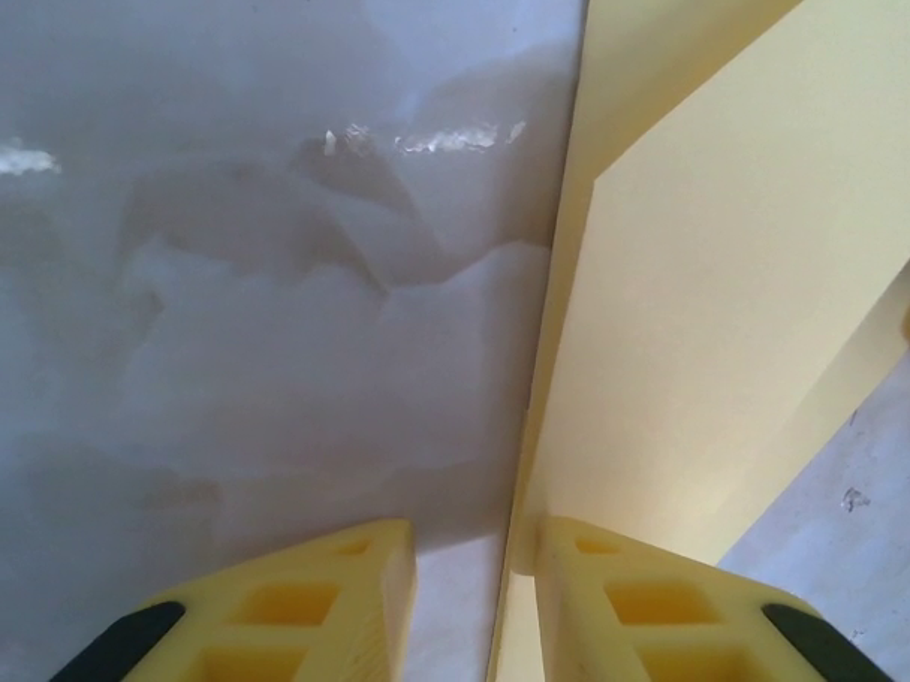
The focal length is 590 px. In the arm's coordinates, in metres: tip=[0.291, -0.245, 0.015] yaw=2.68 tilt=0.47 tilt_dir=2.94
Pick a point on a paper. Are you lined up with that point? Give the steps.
Paper: at (720, 310)
Going straight down, the gripper lands at: (465, 531)
Offset right in the image ≈ 0.047 m
Offset up in the image ≈ 0.033 m
Image right, in the arm's axes = (cos(yaw), sin(yaw)) = (cos(2.68), sin(2.68)) = (-0.895, 0.445)
Image up, in the arm's axes = (-sin(yaw), cos(yaw)) = (-0.445, -0.895)
Move = offset right × image right + offset up × image up = 0.047 × (-0.895, 0.445) + 0.033 × (-0.445, -0.895) = (-0.057, -0.009) m
New position = tip + move = (0.291, -0.245) + (-0.057, -0.009) = (0.234, -0.254) m
Distance to move = √((-0.057)² + (-0.009)²) = 0.058 m
Lined up (within 0.02 m)? 0.058 ≥ 0.02, so no
